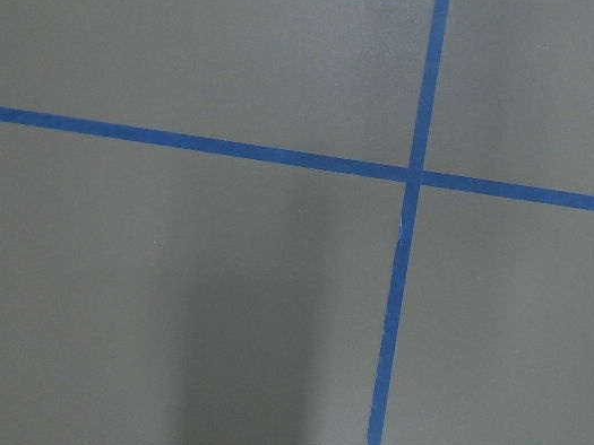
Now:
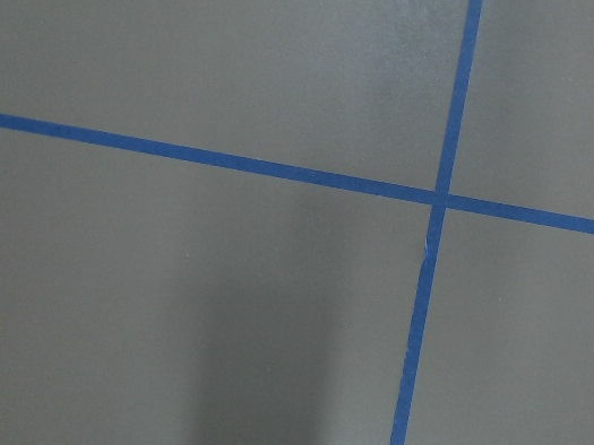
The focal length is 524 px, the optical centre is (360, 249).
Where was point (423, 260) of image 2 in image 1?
[398, 239]
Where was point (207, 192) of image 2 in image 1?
[173, 175]
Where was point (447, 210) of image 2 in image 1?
[422, 187]
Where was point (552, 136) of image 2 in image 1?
[529, 107]
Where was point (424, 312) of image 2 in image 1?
[401, 292]
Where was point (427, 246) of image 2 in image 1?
[402, 225]
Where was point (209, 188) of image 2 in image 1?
[175, 170]
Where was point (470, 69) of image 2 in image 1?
[442, 40]
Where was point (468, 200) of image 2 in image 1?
[444, 176]
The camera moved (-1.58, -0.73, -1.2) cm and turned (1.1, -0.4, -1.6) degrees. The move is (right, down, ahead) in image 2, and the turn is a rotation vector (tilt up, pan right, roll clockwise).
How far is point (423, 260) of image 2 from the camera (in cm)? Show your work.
In image 1: (398, 239)
Lens distortion: small
Corrected for the turn = (398, 239) rotated by (-1.1, 0.4, 1.6) degrees = (402, 250)
Shift in x = 402 - 423 = -21 px
Pixels from centre = 402 - 360 = 42 px
Depth = (focal length * move right - pixels from centre * move ahead) / shift = (524 * (-1.58) - 42 * (-1.2)) / (-21) = (-827.92 - (-50.4)) / (-21) = -777.52 / (-21) = 37.0 cm
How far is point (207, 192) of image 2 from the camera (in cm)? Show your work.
In image 1: (173, 175)
Lens distortion: small
Corrected for the turn = (173, 175) rotated by (-1.1, 0.4, 1.6) degrees = (180, 180)
Shift in x = 180 - 207 = -27 px
Pixels from centre = 180 - 360 = -180 px
Depth = (focal length * move right - pixels from centre * move ahead) / shift = (524 * (-1.58) - (-180) * (-1.2)) / (-27) = (-827.92 - 216) / (-27) = -1043.92 / (-27) = 38.7 cm
